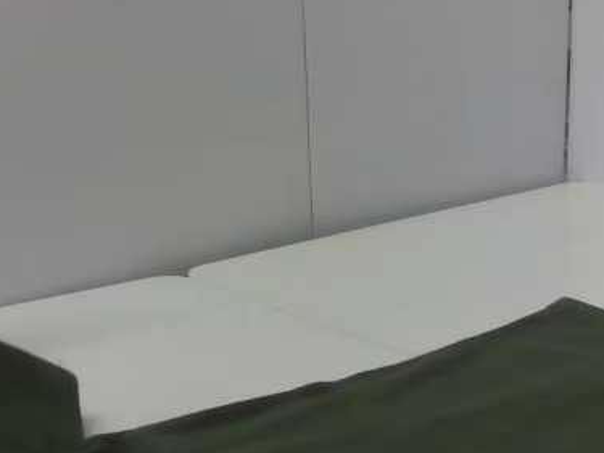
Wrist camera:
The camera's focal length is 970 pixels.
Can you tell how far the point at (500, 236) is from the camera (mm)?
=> about 1033 mm
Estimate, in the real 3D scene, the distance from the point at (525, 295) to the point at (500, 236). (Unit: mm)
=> about 224 mm
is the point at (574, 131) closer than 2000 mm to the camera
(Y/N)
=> Y
